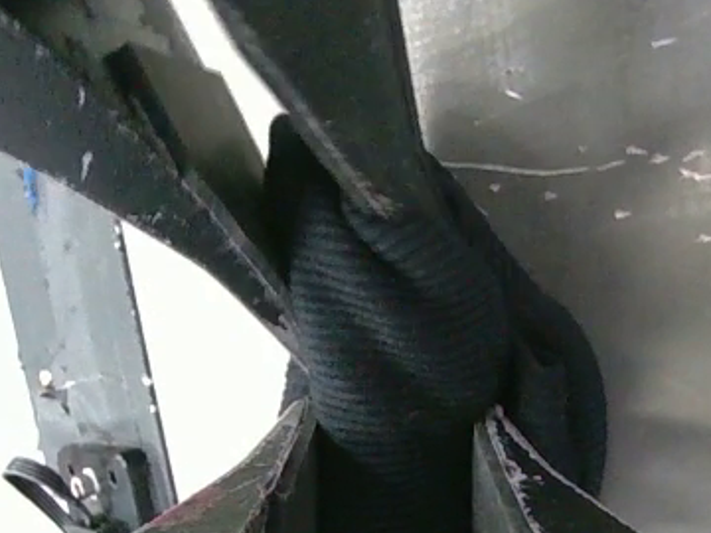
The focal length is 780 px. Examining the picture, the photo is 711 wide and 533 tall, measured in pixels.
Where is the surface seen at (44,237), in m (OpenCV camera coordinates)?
(-0.127, -0.011, 0.329)

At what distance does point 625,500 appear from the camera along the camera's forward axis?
0.143 meters

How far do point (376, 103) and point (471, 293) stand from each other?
0.037 meters

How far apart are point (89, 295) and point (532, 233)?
8.25 inches

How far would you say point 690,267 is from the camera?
0.127 meters

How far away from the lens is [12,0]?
0.076 meters

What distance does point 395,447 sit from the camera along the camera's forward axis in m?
0.123

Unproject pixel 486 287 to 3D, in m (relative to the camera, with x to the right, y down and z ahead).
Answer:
(0.021, 0.003, 0.122)

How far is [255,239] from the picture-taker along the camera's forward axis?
4.55 inches

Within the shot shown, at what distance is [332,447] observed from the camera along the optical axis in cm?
12.6

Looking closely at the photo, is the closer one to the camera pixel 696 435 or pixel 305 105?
pixel 305 105

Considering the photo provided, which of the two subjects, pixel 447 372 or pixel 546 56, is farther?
pixel 546 56

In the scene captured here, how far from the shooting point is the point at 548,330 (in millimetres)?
129

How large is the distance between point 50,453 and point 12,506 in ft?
0.302

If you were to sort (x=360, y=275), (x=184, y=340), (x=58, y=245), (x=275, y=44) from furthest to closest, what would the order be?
(x=58, y=245), (x=184, y=340), (x=360, y=275), (x=275, y=44)

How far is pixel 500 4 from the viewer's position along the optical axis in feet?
0.492

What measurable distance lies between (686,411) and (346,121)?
8.1 centimetres

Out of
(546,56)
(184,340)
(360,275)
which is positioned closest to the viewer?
(360,275)

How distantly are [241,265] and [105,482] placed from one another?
0.766 ft

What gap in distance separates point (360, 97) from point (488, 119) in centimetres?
6.6

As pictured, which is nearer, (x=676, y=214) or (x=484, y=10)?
(x=676, y=214)

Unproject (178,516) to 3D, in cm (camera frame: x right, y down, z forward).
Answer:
(-2.1, 3.0, 9.2)

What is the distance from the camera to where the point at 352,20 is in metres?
0.087
